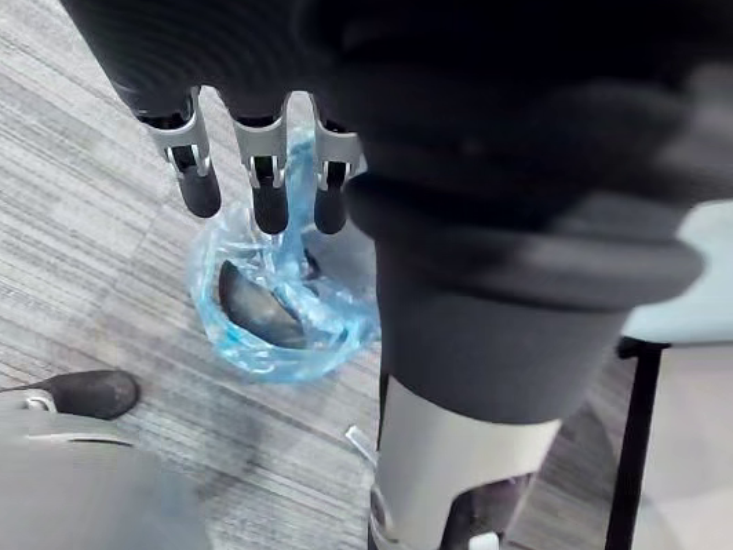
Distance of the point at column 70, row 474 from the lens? Estimated at 6.6 in.
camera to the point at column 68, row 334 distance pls Maybe 19.9 in.
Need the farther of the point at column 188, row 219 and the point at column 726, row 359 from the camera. The point at column 726, row 359 is the farther one.
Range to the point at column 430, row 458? Roughly 3.2 in.
